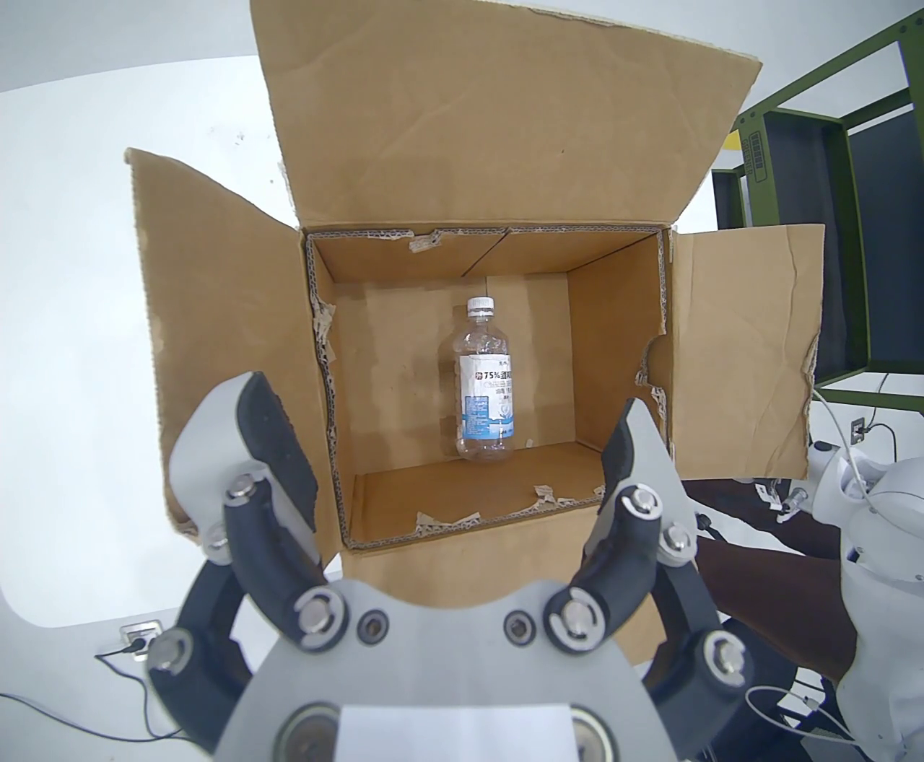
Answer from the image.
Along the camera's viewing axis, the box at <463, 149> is 0.209m out.
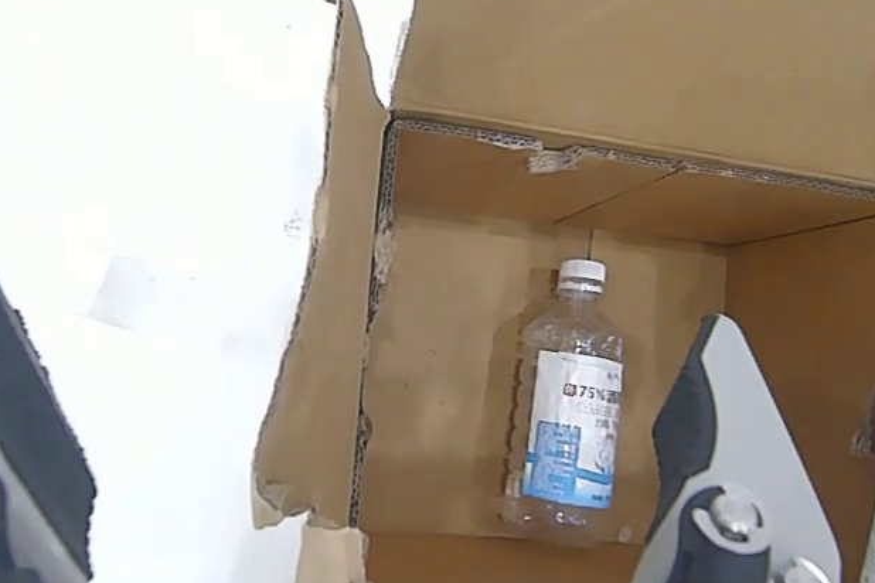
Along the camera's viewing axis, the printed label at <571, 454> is 0.409m out.
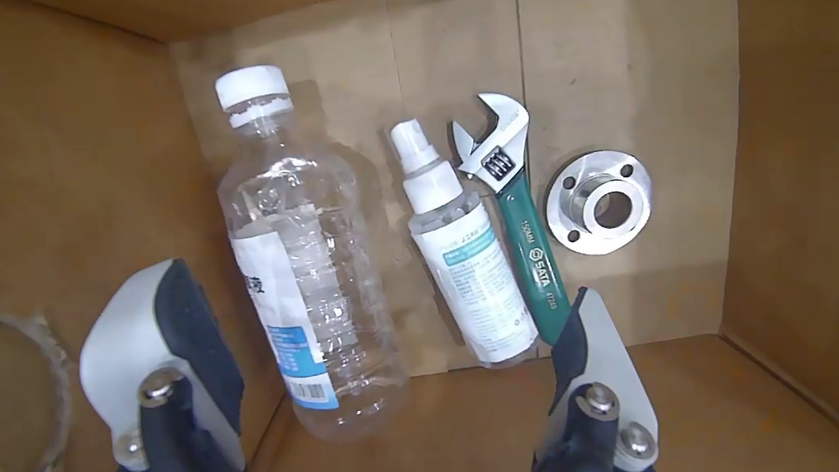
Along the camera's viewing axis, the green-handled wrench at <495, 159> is 0.196m out.
